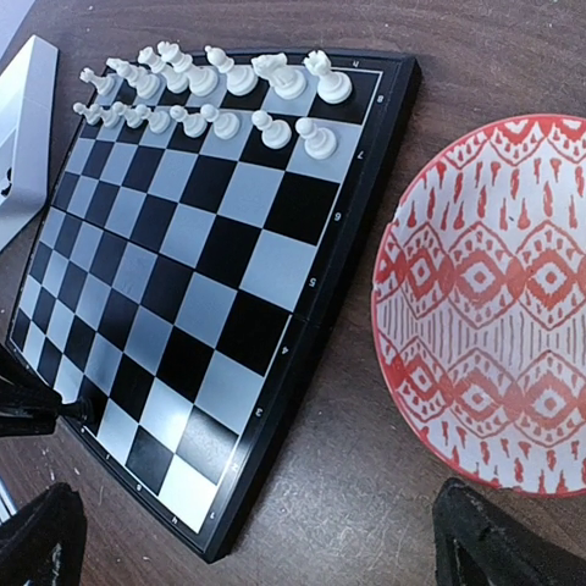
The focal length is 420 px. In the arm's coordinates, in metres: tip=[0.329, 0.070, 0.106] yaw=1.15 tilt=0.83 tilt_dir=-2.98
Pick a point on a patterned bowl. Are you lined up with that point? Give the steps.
Patterned bowl: pixel (503, 298)
Spot straight below the gripper: (367, 455)
Error right in the picture ≈ 0.066 m
Error up in the picture ≈ 0.060 m
Picture right, in the arm's axes = (cos(yaw), sin(yaw)) = (cos(1.15), sin(1.15)) = (0.408, 0.913)
Picture up, in the arm's axes = (-sin(yaw), cos(yaw)) = (-0.913, 0.408)
Move = error right · picture right + error up · picture up = 0.066 · (0.408, 0.913) + 0.060 · (-0.913, 0.408) = (-0.028, 0.085) m
Target = tip + move = (0.329, 0.070) + (-0.028, 0.085) = (0.301, 0.155) m
Distance to move = √((-0.028)² + 0.085²) = 0.089 m
Lined up (within 0.02 m)? 0.089 ≥ 0.02, so no
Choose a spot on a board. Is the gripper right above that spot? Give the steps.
Board: pixel (188, 275)
Spot straight below the gripper: (367, 455)
Error right in the picture ≈ -0.087 m
Error up in the picture ≈ 0.094 m
Picture right, in the arm's axes = (cos(yaw), sin(yaw)) = (cos(1.15), sin(1.15)) = (0.408, 0.913)
Picture up, in the arm's axes = (-sin(yaw), cos(yaw)) = (-0.913, 0.408)
Move = error right · picture right + error up · picture up = -0.087 · (0.408, 0.913) + 0.094 · (-0.913, 0.408) = (-0.121, -0.041) m
Target = tip + move = (0.329, 0.070) + (-0.121, -0.041) = (0.208, 0.029) m
Distance to move = √((-0.121)² + (-0.041)²) = 0.128 m
Lined up (within 0.02 m)? 0.128 ≥ 0.02, so no
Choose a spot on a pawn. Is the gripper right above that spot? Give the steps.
Pawn: pixel (275, 137)
Spot straight below the gripper: (367, 455)
Error right in the picture ≈ -0.026 m
Error up in the picture ≈ 0.155 m
Picture right, in the arm's axes = (cos(yaw), sin(yaw)) = (cos(1.15), sin(1.15)) = (0.408, 0.913)
Picture up, in the arm's axes = (-sin(yaw), cos(yaw)) = (-0.913, 0.408)
Move = error right · picture right + error up · picture up = -0.026 · (0.408, 0.913) + 0.155 · (-0.913, 0.408) = (-0.152, 0.040) m
Target = tip + move = (0.329, 0.070) + (-0.152, 0.040) = (0.177, 0.110) m
Distance to move = √((-0.152)² + 0.040²) = 0.157 m
Lined up (within 0.02 m)? 0.157 ≥ 0.02, so no
